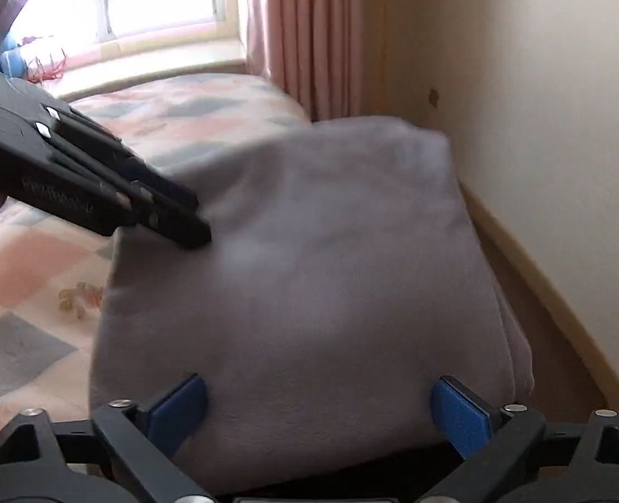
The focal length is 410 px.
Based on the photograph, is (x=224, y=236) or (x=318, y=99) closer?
(x=224, y=236)

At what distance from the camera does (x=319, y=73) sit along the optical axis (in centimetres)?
175.4

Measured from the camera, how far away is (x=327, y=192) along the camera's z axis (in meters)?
0.202

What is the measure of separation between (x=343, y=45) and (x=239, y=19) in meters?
0.936

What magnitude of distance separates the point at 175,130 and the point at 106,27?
6.694ft

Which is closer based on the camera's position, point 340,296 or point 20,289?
point 340,296

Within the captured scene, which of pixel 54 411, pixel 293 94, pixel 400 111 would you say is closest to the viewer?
pixel 54 411

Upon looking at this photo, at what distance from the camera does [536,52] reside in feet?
3.501

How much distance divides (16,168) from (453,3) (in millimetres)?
1765

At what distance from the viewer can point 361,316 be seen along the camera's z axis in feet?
0.455

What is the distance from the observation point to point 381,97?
1912 mm

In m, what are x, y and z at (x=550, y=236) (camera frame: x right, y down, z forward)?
(0.778, -0.065, 1.179)

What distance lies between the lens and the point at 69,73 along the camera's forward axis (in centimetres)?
206.9

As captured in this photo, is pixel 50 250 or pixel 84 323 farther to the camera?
pixel 50 250

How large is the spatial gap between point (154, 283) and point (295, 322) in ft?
0.224

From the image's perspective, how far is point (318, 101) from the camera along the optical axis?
1835 millimetres

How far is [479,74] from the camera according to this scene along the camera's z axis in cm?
140.2

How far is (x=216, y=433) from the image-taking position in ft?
0.362

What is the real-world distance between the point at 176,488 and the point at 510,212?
60.53 inches

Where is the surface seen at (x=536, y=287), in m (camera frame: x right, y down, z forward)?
(0.782, 0.111, 1.277)

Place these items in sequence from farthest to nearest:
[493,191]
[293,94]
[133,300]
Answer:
[293,94] > [493,191] > [133,300]

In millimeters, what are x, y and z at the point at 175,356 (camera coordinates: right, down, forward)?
(-46, 35, 134)

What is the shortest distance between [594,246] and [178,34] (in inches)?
96.74
